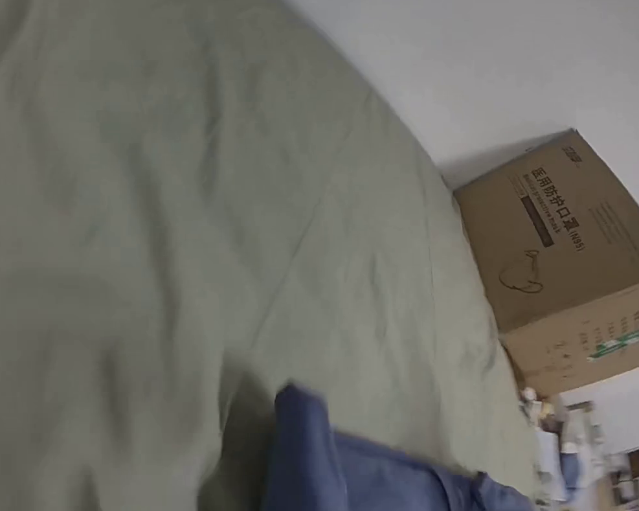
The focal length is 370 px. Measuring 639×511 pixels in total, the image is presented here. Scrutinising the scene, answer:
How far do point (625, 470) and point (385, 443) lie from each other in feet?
10.985

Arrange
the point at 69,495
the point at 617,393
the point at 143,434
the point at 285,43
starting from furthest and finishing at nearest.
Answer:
the point at 617,393 → the point at 285,43 → the point at 143,434 → the point at 69,495

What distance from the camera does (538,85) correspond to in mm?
937

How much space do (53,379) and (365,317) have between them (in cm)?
23.5

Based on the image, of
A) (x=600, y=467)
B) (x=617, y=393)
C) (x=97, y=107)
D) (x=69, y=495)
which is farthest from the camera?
(x=617, y=393)

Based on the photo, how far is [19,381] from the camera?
0.302 ft

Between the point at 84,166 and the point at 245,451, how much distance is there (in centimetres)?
16.0

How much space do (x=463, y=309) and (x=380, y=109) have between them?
1.662 ft

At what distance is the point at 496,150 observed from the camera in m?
1.127

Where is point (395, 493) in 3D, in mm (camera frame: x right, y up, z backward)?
(52, -158, -209)

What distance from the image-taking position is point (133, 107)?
0.207 meters

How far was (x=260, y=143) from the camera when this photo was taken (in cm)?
30.3

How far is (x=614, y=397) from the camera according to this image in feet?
7.037

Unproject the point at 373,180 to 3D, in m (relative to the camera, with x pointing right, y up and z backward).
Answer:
(0.071, 0.103, -0.495)

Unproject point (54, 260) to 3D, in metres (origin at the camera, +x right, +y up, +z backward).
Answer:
(-0.106, 0.005, -0.125)

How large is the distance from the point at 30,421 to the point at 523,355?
1037 mm

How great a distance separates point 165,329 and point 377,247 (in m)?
0.274

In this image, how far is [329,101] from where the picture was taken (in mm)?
535

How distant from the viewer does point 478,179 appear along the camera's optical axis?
1194 millimetres

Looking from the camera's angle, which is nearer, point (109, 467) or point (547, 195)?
point (109, 467)

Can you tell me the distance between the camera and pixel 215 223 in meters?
0.213

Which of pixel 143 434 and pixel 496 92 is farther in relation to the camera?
pixel 496 92
